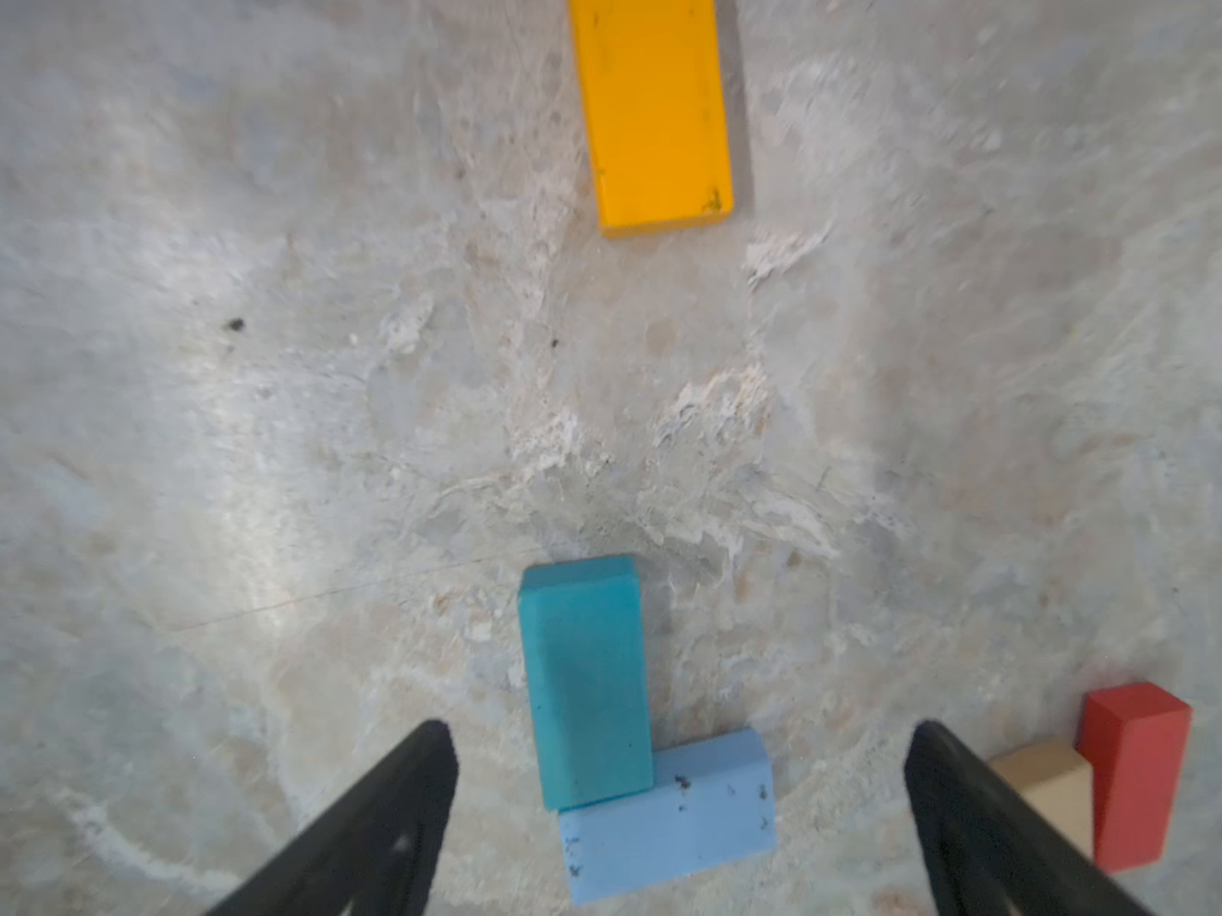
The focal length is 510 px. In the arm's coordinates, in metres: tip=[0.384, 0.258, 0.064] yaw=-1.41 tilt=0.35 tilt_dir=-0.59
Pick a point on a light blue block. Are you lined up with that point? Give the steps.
Light blue block: pixel (674, 818)
Where the gripper would land: (648, 620)
Error right in the picture ≈ 0.004 m
Error up in the picture ≈ -0.047 m
Picture right, in the arm's axes = (cos(yaw), sin(yaw)) = (cos(-1.41), sin(-1.41)) = (0.160, -0.987)
Picture up, in the arm's axes = (-sin(yaw), cos(yaw)) = (0.987, 0.160)
Move = error right × picture right + error up × picture up = 0.004 × (0.160, -0.987) + (-0.047) × (0.987, 0.160) = (-0.046, -0.011) m
Goal = tip + move = (0.384, 0.258) + (-0.046, -0.011) = (0.338, 0.247) m
Length of the move = √((-0.046)² + (-0.011)²) = 0.047 m
Lined up (within 0.02 m)? 0.047 ≥ 0.02, so no
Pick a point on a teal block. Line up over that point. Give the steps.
Teal block: pixel (582, 681)
Where the gripper would land: (648, 620)
Error right in the picture ≈ -0.018 m
Error up in the picture ≈ -0.005 m
Picture right, in the arm's axes = (cos(yaw), sin(yaw)) = (cos(-1.41), sin(-1.41)) = (0.160, -0.987)
Picture up, in the arm's axes = (-sin(yaw), cos(yaw)) = (0.987, 0.160)
Move = error right × picture right + error up × picture up = -0.018 × (0.160, -0.987) + (-0.005) × (0.987, 0.160) = (-0.008, 0.017) m
Goal = tip + move = (0.384, 0.258) + (-0.008, 0.017) = (0.376, 0.275) m
Length of the move = √((-0.008)² + 0.017²) = 0.019 m
Lined up before moving (within 0.02 m)? 0.019 < 0.02, so yes
